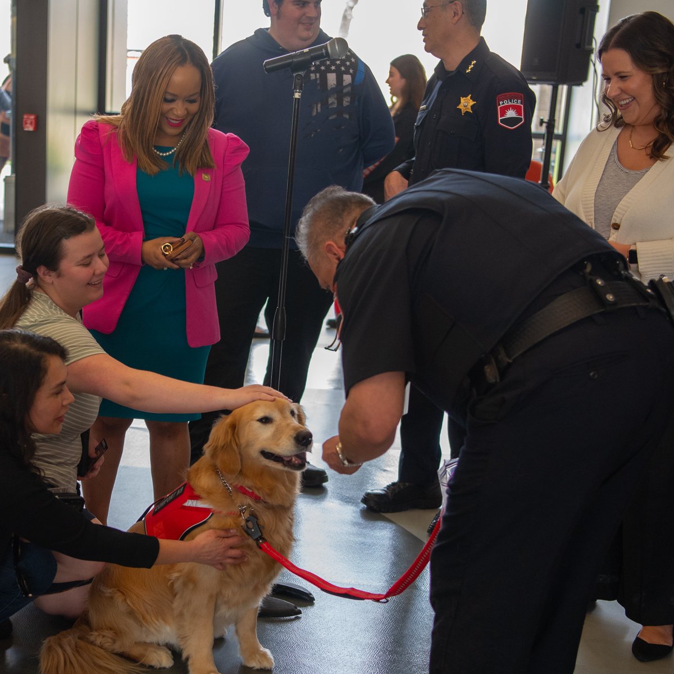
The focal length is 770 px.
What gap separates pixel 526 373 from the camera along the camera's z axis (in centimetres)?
126

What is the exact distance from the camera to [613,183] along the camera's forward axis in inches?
84.4

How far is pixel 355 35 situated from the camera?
27.7 ft

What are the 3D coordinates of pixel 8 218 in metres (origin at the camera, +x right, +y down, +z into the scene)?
(-3.57, -1.29, 8.35)

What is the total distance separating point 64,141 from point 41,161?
1.69ft

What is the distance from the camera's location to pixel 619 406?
127 cm

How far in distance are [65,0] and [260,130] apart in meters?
5.92

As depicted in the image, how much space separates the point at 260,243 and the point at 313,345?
486 mm

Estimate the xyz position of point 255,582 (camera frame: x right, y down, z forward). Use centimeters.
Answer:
(-20, 61, 192)

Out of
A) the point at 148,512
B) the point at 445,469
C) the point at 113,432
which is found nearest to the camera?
the point at 445,469

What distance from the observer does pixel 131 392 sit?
1.79 m

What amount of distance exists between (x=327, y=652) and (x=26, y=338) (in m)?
1.12

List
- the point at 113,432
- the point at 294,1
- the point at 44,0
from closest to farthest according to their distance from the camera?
the point at 113,432, the point at 294,1, the point at 44,0

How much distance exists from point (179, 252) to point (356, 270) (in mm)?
1115

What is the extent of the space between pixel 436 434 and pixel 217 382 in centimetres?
88

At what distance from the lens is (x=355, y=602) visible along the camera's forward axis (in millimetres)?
2316

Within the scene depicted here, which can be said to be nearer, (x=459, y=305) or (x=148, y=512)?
(x=459, y=305)

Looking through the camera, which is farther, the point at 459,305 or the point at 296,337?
the point at 296,337

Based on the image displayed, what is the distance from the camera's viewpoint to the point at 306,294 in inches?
119

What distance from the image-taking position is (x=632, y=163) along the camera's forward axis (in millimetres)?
2129

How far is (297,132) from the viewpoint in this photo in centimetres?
287

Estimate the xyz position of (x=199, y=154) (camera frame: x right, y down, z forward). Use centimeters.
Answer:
(-42, -56, 237)

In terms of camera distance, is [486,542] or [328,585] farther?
[328,585]
